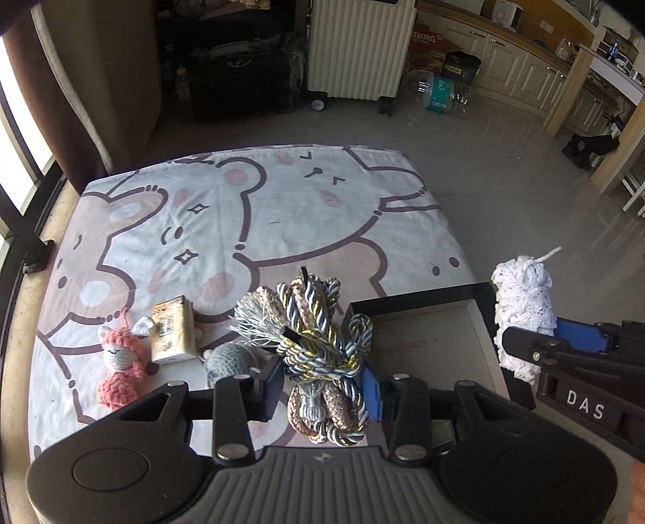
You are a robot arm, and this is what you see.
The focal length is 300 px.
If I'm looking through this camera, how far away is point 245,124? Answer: 90.4 cm
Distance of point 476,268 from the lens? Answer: 67.6 cm
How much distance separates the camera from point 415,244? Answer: 46.0 cm
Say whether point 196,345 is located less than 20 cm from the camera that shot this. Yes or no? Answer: no
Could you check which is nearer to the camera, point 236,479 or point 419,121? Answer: point 236,479
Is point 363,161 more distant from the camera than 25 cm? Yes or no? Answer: yes
